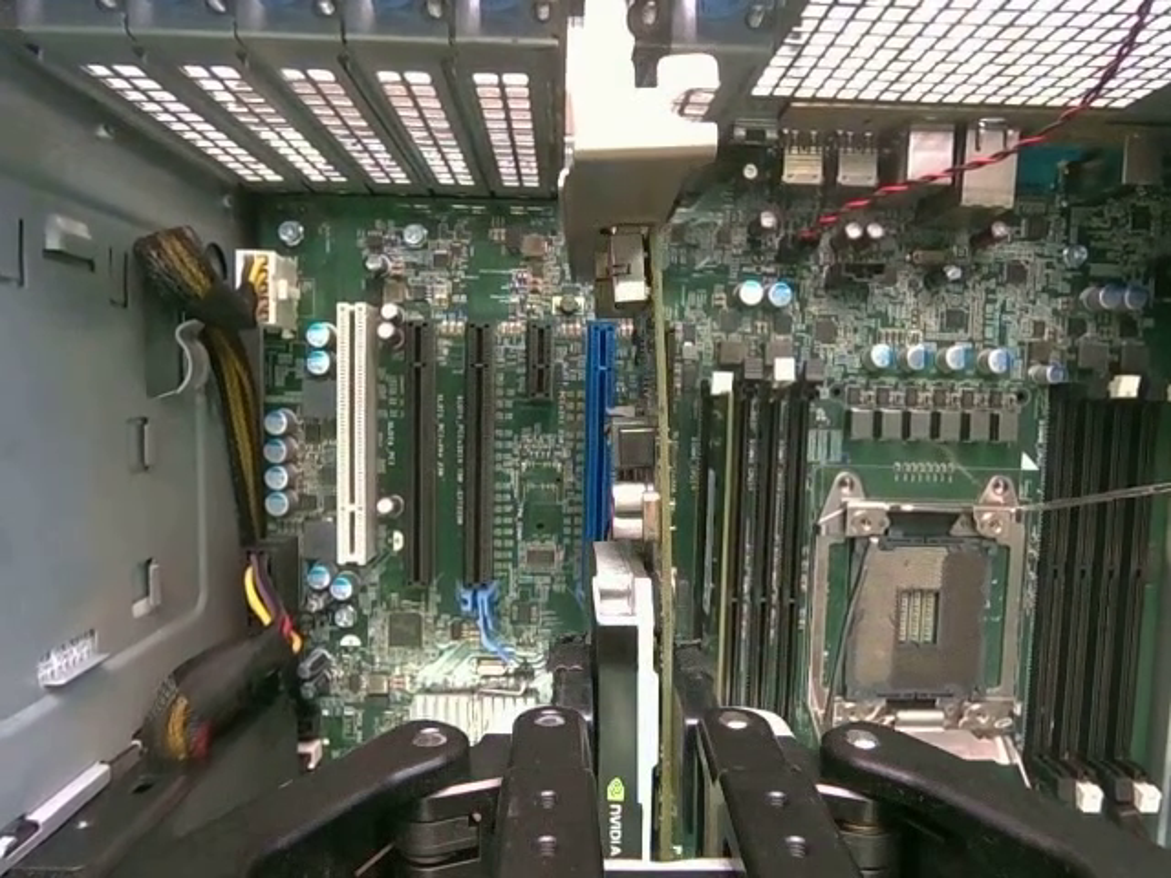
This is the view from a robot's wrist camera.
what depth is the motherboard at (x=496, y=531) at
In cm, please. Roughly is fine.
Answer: Close to 25 cm.
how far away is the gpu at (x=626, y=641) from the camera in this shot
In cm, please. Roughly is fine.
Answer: It's about 13 cm away.
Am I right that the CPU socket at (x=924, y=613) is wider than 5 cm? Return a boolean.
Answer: True
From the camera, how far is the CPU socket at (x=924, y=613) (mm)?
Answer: About 257 mm.
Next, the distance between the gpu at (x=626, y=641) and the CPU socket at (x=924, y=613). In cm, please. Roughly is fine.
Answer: Roughly 17 cm.
